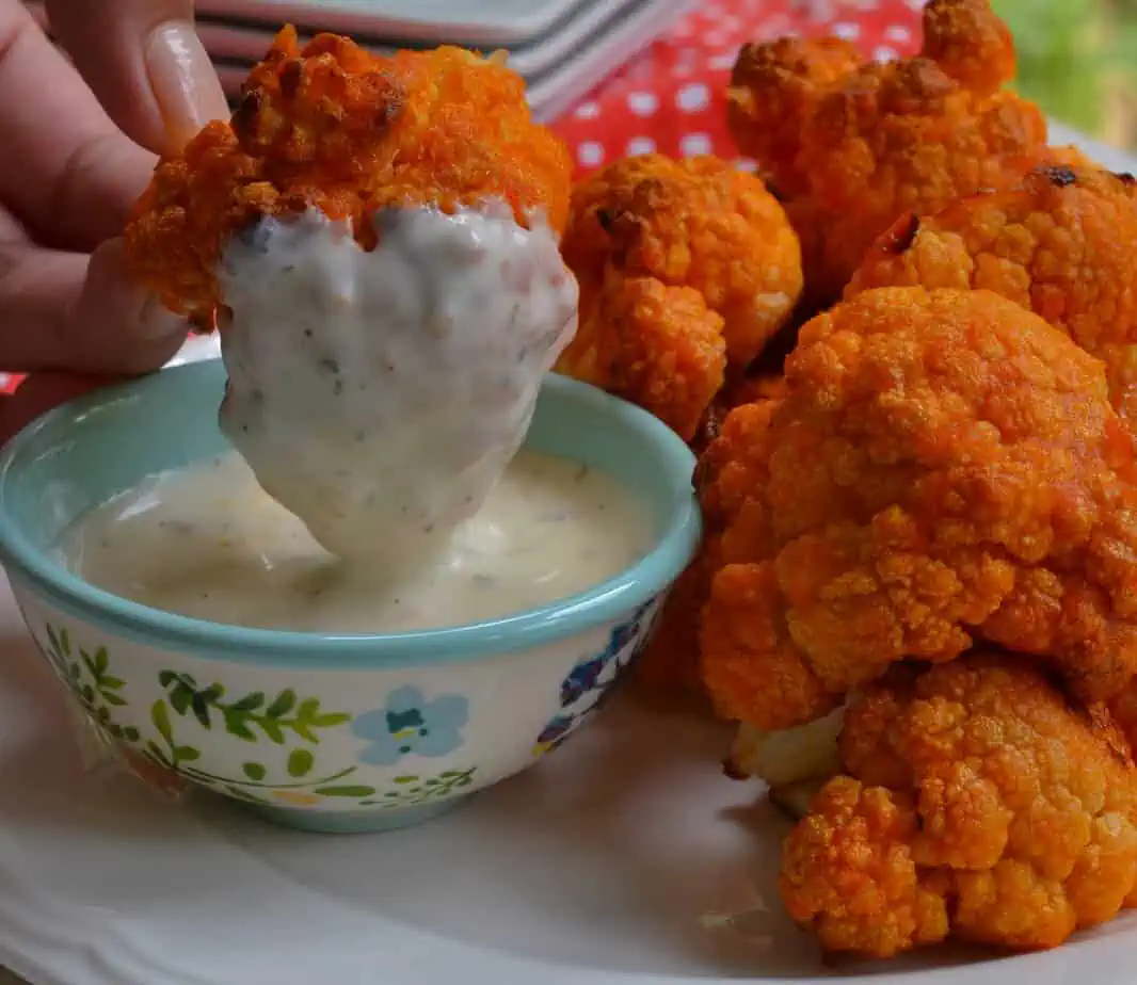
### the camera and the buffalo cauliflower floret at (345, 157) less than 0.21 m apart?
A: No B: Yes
A

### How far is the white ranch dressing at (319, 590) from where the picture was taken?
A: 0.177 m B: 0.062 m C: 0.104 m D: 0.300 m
D

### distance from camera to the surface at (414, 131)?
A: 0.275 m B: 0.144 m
A

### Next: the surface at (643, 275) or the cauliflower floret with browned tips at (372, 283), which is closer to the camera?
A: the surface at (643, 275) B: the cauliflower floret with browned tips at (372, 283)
B

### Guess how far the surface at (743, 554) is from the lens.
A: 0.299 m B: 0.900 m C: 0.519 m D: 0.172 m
A

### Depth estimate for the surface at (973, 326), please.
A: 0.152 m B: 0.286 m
B

